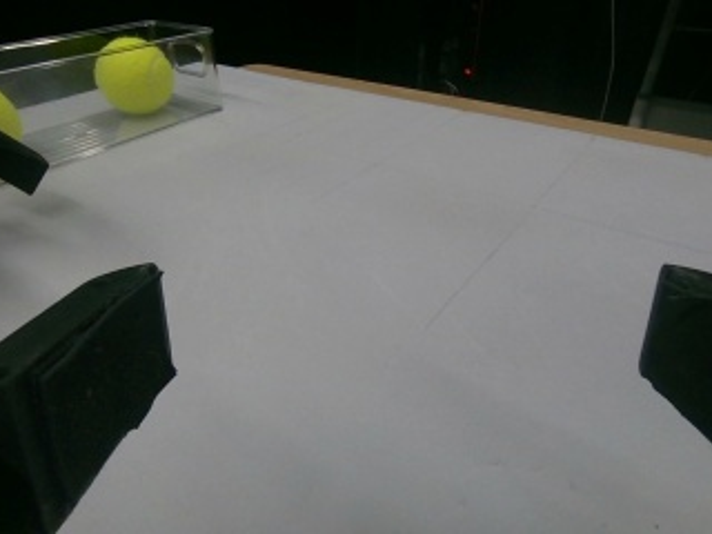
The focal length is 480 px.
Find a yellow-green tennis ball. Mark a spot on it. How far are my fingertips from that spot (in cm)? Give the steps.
Where the fingertips would meet: pixel (401, 304), depth ≈ 11.2 cm
Yellow-green tennis ball: pixel (134, 74), depth ≈ 38.5 cm
Forward = object depth − fingertip depth = 38.5 − 11.2 = 27.3 cm
Right of the fingertips ≈ -19.2 cm
Down from the fingertips ≈ -16.4 cm
Total distance = √(forward² + right² + down²) = √(27.3² + (-19.2)² + (-16.4)²) = 37.2 cm
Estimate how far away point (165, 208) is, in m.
0.309
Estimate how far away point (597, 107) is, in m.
1.503
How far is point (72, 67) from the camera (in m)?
0.346
